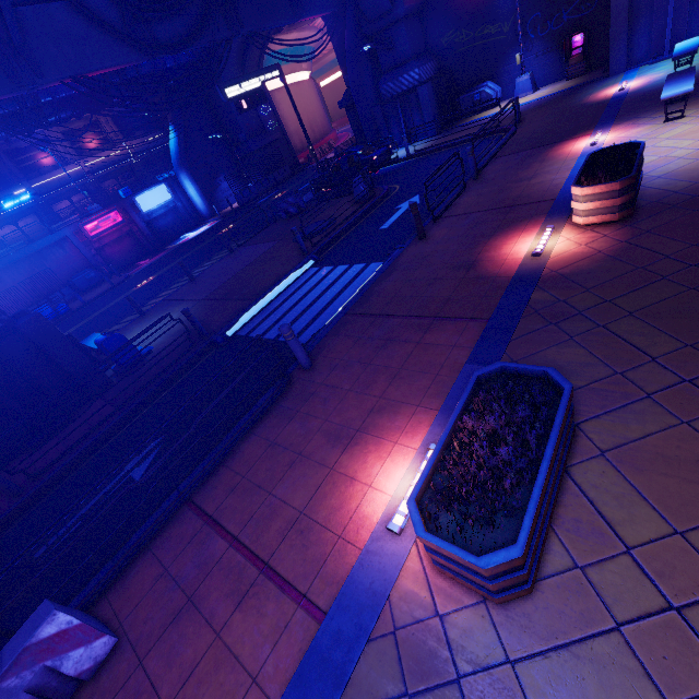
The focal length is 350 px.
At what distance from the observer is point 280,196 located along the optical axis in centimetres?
2969

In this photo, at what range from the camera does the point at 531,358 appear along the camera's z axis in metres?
5.14

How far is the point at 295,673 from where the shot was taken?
3299mm

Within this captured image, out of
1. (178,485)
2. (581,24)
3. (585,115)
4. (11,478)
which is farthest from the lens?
(581,24)

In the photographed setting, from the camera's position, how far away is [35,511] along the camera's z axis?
7.45 m

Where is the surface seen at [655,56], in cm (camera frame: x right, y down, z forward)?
(1329, -1272, 1516)

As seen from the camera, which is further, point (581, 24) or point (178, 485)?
point (581, 24)

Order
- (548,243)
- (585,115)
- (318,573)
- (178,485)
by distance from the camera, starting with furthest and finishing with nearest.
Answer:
(585,115)
(548,243)
(178,485)
(318,573)

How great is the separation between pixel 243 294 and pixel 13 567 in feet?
31.7

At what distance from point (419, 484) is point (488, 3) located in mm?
27412

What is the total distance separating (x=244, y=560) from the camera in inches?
175

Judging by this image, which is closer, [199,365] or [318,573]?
[318,573]

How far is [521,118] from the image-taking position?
1678cm

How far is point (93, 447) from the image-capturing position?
8.51 m

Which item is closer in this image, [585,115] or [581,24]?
[585,115]

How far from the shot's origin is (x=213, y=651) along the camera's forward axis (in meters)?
3.75

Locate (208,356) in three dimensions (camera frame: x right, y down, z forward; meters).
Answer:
(-4.10, 0.21, 10.14)

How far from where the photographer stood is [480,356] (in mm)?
5566

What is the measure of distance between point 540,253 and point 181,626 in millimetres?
8316

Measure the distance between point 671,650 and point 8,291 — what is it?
37.7m

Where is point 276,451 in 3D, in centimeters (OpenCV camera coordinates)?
(-119, 167, 573)

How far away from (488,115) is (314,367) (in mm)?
21217

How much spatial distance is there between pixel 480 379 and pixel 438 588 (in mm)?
2235
